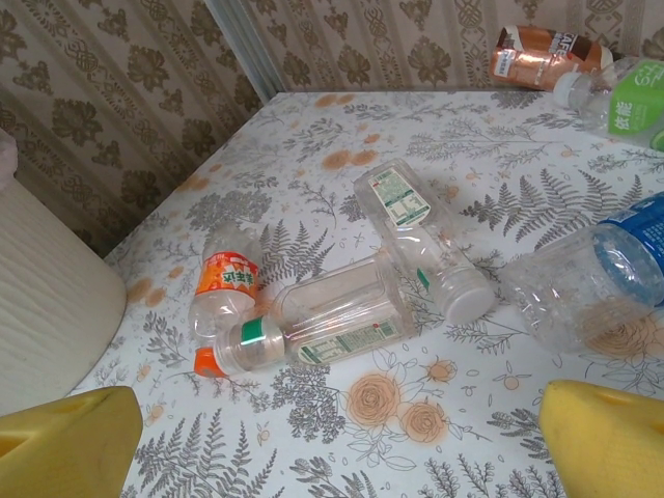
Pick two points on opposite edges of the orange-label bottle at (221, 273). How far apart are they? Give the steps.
Actual size ≈ 5.3 cm
Edges: (202, 272), (257, 276)
Apparent size = sqrt((257 - 202)^2 + (276 - 272)^2) = 55 px
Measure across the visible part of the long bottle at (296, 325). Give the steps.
Actual size ≈ 6.3 cm
Edges: (283, 290), (311, 364)
Apparent size = sqrt((311 - 283)^2 + (364 - 290)^2) = 79 px
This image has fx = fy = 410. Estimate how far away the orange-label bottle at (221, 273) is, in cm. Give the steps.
Distance from the camera = focal length * actual size / apparent size = 410 * 5.3 / 55 = 39.5 cm
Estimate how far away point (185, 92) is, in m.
0.706
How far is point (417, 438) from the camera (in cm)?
27.1
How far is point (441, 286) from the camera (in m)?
0.291
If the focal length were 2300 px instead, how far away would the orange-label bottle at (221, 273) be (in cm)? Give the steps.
Distance from the camera = focal length * actual size / apparent size = 2300 * 5.3 / 55 = 221.6 cm
